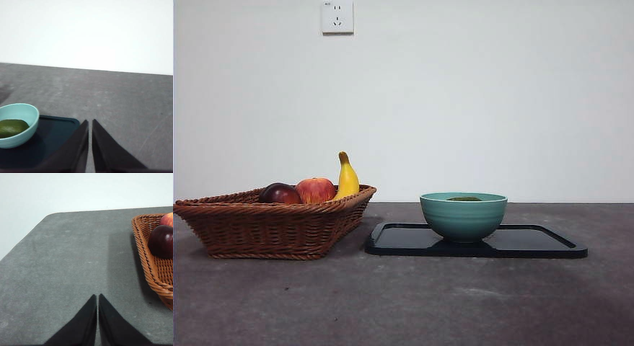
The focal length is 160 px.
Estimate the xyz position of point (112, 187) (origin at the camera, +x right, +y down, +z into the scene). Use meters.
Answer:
(0.104, -0.285, 0.649)

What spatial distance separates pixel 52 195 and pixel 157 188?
42.6 centimetres

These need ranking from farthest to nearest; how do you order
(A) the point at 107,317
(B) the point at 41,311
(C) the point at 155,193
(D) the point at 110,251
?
(C) the point at 155,193 → (D) the point at 110,251 → (B) the point at 41,311 → (A) the point at 107,317

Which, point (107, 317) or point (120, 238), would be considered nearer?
point (107, 317)

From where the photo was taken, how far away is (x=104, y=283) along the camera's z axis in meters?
0.309

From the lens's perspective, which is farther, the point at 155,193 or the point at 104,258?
the point at 155,193

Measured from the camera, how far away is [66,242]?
1.560ft

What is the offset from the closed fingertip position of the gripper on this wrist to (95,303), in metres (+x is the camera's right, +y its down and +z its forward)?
(-0.004, -0.001, -0.016)

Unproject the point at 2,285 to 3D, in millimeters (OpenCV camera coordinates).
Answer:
(-168, 51, 340)

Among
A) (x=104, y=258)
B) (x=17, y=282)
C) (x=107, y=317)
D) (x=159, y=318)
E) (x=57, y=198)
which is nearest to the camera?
(x=107, y=317)

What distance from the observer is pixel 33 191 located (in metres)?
0.691

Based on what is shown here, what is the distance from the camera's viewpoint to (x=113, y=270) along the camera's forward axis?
339 millimetres

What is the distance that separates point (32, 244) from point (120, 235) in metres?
0.255

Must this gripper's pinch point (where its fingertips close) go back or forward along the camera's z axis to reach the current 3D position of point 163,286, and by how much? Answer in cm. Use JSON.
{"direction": "forward", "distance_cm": 8.0}

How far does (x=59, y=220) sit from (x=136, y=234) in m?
0.401

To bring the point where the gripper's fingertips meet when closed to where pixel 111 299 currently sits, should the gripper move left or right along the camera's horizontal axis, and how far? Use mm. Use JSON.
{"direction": "right", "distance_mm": 33}

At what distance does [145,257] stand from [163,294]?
8.2 cm

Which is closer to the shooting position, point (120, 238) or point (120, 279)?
point (120, 279)

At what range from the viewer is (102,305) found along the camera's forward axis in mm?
101

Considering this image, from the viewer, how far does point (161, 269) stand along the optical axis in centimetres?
30.5

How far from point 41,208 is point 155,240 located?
1.809ft

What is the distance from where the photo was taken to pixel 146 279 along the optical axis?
222mm

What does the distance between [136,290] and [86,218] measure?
1.387 feet

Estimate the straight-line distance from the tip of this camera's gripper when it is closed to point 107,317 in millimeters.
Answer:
36

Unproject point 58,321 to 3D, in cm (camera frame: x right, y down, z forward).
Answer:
(-4.1, 9.3, 25.0)

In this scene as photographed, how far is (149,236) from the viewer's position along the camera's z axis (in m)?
0.339

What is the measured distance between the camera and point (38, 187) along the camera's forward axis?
0.682 metres
